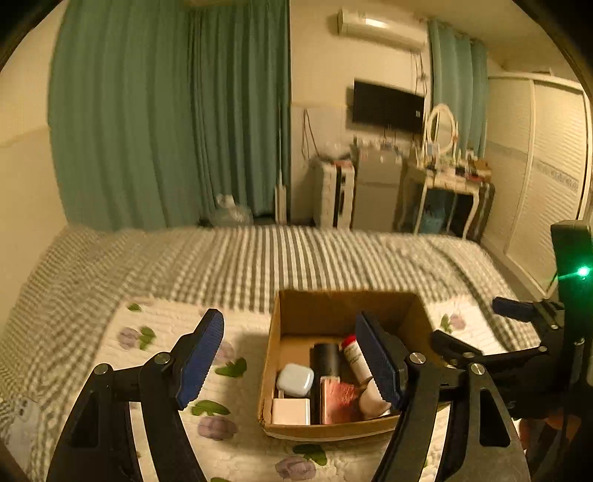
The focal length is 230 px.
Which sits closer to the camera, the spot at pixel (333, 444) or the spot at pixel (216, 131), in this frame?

The spot at pixel (333, 444).

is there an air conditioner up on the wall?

Yes, there is.

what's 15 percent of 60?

15 percent of 60 is 9.

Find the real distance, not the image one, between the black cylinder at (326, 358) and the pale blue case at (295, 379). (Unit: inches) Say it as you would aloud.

Two inches.

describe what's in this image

Black gripper arms reach over a bed where an open cardboard box holds several small items, with green curtains, a wall-mounted TV and a vanity table in the background.

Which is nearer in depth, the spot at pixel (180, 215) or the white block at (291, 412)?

The white block at (291, 412).

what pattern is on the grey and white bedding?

It has a small checked pattern.

